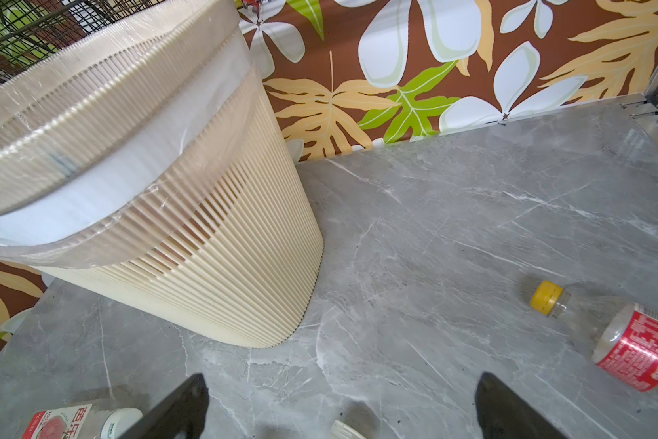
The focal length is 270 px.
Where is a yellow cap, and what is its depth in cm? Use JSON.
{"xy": [549, 291], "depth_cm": 26.1}
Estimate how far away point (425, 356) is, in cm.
29.8
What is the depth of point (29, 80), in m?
0.269
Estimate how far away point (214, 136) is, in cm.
18.6
